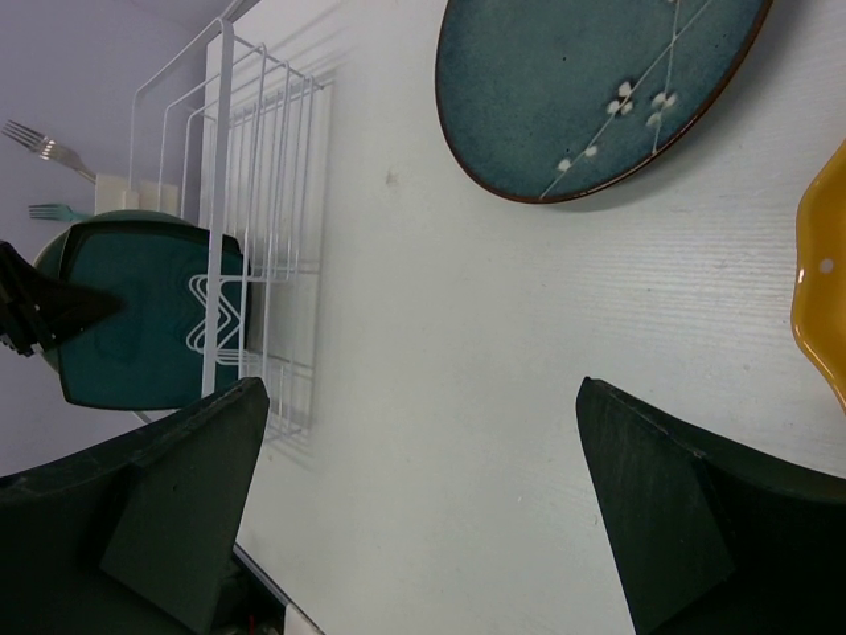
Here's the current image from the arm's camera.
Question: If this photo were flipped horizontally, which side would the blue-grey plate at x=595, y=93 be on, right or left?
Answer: Left.

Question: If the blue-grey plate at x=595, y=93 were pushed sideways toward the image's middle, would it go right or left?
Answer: Left.

